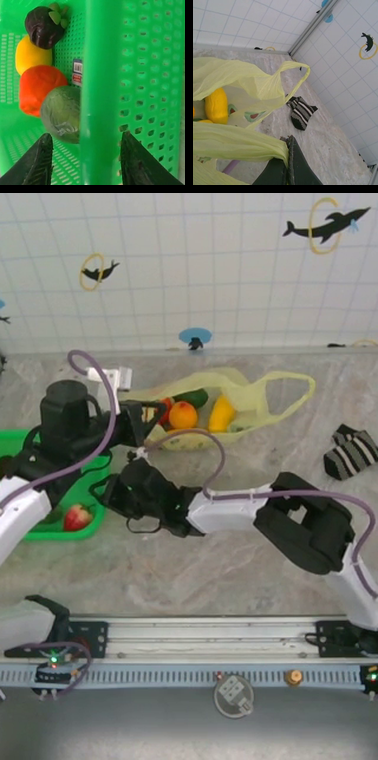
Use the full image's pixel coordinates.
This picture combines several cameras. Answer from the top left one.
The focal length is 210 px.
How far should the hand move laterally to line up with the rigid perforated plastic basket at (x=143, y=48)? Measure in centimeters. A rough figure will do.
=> Best guess: 3 cm to the right.
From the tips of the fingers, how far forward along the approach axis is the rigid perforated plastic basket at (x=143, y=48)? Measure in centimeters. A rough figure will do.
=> 3 cm or so.
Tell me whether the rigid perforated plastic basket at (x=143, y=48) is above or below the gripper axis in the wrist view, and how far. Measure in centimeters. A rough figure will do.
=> I'd say 3 cm up.
